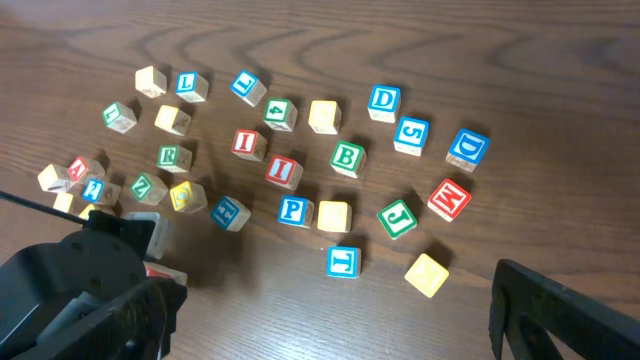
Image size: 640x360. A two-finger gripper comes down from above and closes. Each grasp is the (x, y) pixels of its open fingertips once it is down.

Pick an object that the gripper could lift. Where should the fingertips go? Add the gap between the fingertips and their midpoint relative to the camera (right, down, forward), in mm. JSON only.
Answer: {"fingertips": [[274, 138], [294, 99]], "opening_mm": 56, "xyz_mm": [-42, -76, 414]}

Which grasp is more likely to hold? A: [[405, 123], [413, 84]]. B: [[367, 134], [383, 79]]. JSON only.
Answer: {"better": "B", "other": "blocked"}

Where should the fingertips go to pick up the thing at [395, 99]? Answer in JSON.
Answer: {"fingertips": [[364, 104], [408, 112]]}

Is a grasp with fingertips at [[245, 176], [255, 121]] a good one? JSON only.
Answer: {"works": true}

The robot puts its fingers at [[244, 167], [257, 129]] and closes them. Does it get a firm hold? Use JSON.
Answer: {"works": true}

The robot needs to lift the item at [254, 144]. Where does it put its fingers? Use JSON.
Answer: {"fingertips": [[230, 143], [277, 154]]}

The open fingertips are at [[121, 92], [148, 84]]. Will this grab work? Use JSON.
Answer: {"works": false, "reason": "finger_hits_object"}

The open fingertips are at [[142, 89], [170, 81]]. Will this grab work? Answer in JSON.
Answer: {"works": true}

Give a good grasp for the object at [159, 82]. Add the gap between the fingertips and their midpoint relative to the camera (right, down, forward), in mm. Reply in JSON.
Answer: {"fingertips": [[144, 101], [168, 69]], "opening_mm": 61, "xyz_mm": [-245, -142, 491]}

